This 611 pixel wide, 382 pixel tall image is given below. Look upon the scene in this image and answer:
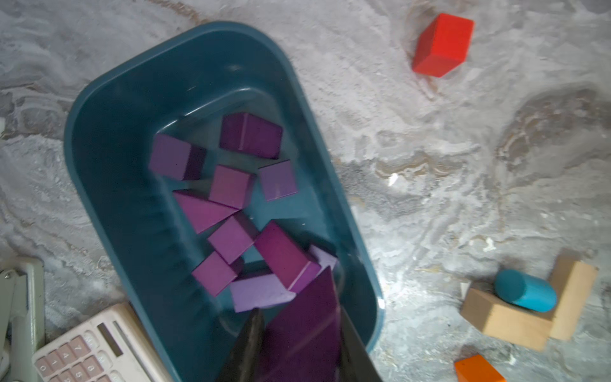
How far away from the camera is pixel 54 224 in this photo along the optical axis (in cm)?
21.0

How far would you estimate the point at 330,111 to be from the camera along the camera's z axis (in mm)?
201

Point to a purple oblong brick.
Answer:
(304,334)

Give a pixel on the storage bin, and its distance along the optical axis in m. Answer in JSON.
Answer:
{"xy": [108, 165], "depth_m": 0.165}

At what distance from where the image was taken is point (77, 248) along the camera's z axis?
212 mm

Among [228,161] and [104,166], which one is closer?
[104,166]

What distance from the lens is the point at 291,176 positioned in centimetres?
19.0

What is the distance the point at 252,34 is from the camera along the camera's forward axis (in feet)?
0.449

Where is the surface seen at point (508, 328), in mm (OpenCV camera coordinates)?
(186, 112, 191)

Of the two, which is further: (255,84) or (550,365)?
(550,365)

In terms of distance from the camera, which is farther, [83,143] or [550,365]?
[550,365]

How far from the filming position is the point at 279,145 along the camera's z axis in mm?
200

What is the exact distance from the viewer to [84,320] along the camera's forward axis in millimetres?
218

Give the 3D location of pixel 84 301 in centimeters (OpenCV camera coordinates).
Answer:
(-21.9, 10.1, 21.7)

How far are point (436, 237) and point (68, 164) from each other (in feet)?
0.990

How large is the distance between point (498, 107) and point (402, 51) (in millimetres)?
104

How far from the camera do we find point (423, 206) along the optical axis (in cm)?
20.9

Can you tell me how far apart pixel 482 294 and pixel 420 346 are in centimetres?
7.8

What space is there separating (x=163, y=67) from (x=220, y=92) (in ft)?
0.173
